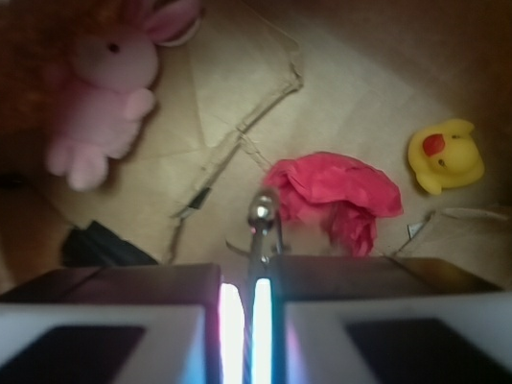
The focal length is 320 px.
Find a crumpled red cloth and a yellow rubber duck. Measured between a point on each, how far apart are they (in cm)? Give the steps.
Crumpled red cloth: pixel (337, 193), depth ≈ 11.7 cm
Yellow rubber duck: pixel (446, 156), depth ≈ 12.5 cm
Difference across the image ≈ 5.0 cm
Depth difference = 12.5 - 11.7 = 0.8 cm
Total distance = sqrt(difference across the image^2 + depth difference^2) = sqrt(5.0^2 + 0.8^2) = 5.1 cm
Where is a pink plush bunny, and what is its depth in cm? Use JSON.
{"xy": [112, 84], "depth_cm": 14.0}
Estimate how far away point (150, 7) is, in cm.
15.2
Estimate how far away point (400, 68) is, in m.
0.14
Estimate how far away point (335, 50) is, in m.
0.15
